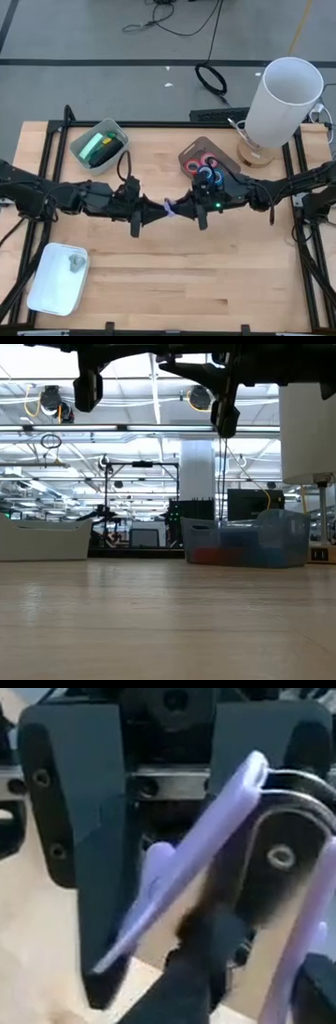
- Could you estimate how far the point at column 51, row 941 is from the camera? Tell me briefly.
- Somewhere near 47.0 cm.
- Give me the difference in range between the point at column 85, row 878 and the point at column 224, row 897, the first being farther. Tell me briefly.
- Looks like 2.1 cm.
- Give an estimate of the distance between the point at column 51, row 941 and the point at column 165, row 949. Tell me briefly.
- Around 37.0 cm.
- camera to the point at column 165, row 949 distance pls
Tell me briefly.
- Somewhere near 11.5 cm.
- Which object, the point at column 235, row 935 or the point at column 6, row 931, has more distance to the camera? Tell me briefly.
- The point at column 6, row 931 is deeper.
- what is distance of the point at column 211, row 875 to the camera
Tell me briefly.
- 10.8 cm.
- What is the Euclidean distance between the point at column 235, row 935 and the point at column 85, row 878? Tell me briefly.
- They're about 3.9 cm apart.
